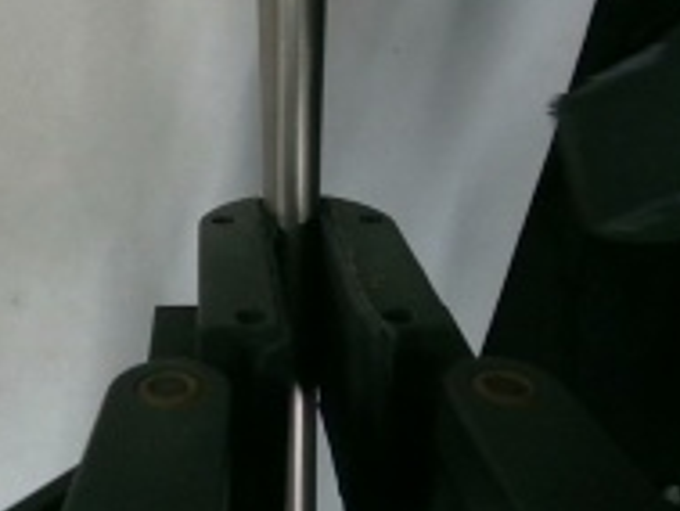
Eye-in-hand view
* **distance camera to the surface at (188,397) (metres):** 0.059
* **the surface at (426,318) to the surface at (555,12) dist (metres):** 0.107
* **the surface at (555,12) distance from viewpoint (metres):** 0.156
